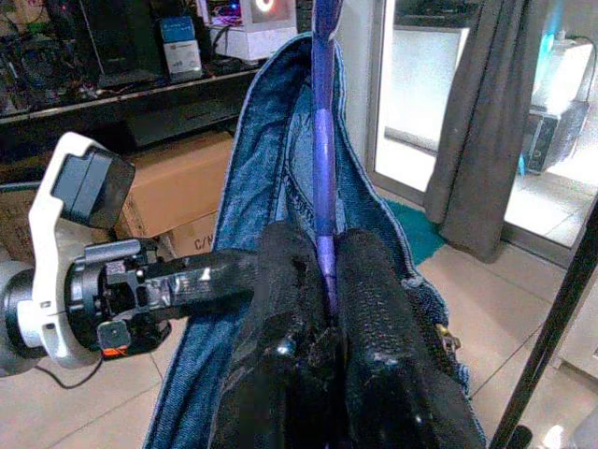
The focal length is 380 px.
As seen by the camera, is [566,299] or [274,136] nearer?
[274,136]

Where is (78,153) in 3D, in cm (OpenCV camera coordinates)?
(-11.3, -3.3, 19.1)

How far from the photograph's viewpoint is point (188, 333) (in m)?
0.18

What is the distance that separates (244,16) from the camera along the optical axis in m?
1.10

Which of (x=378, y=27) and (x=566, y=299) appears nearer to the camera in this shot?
(x=566, y=299)

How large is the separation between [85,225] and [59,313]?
0.05 meters

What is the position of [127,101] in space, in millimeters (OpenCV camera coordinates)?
(-474, -319, 1022)

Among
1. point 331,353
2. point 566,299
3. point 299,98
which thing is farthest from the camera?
point 566,299

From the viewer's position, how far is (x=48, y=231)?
7.64 inches

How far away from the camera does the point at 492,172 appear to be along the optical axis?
1113mm

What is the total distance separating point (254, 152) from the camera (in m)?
0.18

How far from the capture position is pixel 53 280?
19.2cm

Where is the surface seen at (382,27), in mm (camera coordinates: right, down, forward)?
(311, -728, 1431)

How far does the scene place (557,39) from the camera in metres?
1.04

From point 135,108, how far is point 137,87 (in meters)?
0.07

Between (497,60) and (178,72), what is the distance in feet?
3.06

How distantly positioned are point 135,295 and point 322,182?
13.9 cm

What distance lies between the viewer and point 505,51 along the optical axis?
3.302ft

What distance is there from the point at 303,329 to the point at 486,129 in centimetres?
118.7

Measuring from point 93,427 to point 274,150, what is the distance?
3.491ft

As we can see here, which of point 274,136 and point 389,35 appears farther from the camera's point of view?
point 389,35

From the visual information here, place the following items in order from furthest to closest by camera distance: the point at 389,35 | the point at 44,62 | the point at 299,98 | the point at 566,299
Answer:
the point at 389,35, the point at 44,62, the point at 566,299, the point at 299,98

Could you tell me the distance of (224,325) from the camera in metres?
0.19
